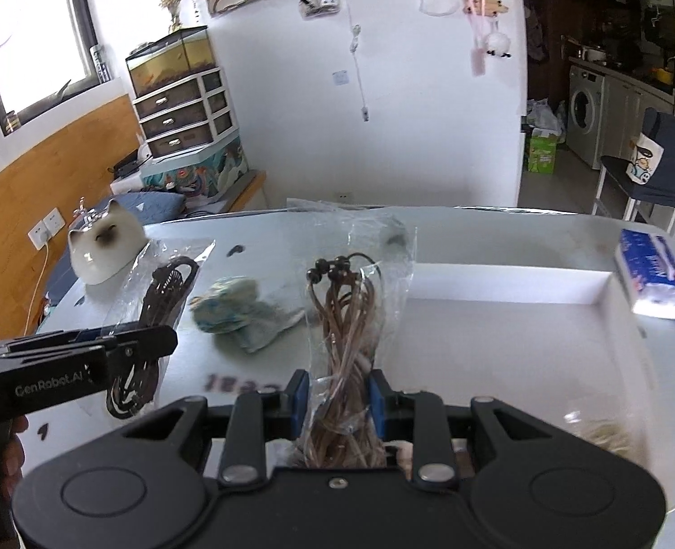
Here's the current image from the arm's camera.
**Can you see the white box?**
Yes.

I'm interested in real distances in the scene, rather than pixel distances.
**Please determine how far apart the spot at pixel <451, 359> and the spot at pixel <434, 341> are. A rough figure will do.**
Approximately 1 inch.

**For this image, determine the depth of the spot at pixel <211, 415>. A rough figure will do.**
Approximately 3 inches.

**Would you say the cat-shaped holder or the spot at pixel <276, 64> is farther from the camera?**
The spot at pixel <276, 64>.

